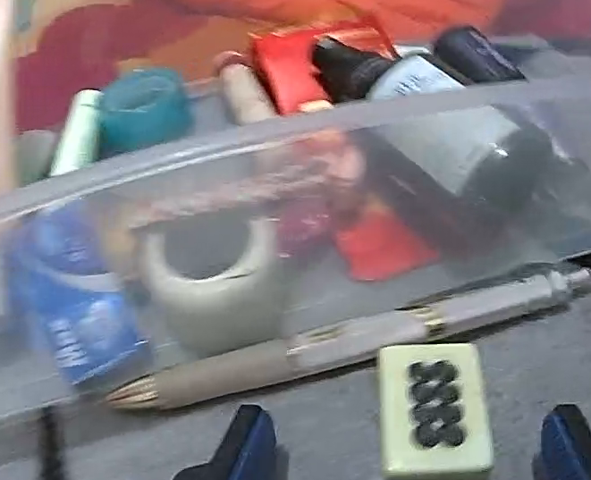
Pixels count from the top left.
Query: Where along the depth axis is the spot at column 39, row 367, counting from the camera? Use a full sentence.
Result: Relative to the camera, the spot at column 39, row 367 sits at a depth of 13.2 centimetres.
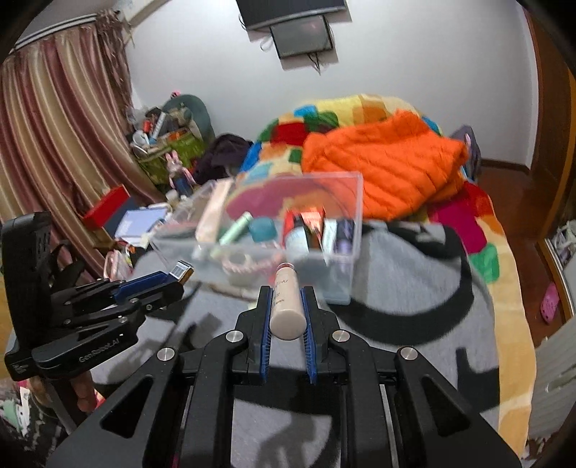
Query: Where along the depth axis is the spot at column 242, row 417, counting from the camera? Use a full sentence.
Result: Relative to the camera, the spot at column 242, row 417 sits at a depth of 14.2 centimetres.
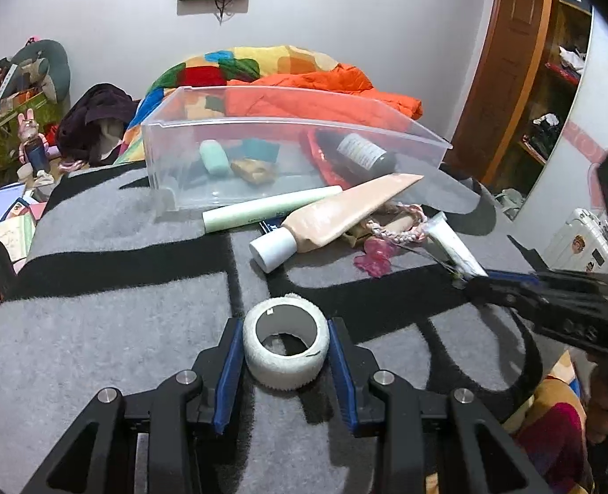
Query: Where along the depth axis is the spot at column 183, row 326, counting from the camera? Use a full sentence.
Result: Relative to the camera, the spot at column 183, row 326 sits at a depth of 12.8 centimetres.
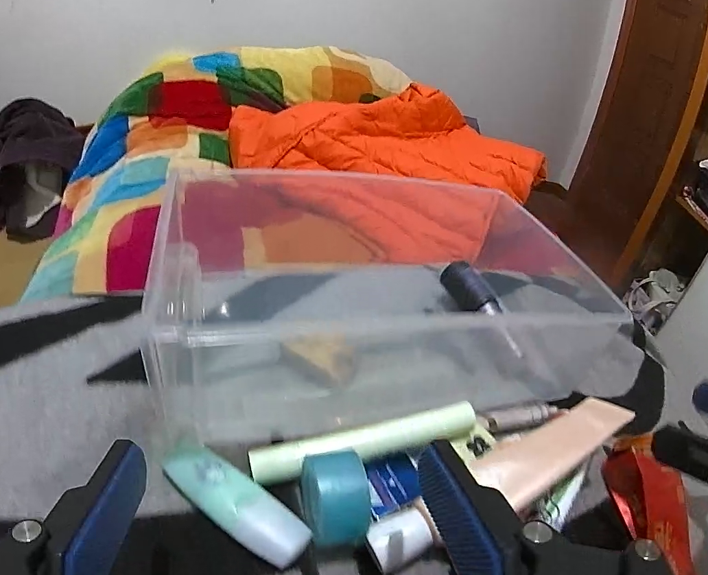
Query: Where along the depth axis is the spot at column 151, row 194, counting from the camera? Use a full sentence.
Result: Relative to the camera, the spot at column 151, row 194 sits at a depth of 51.7 centimetres.
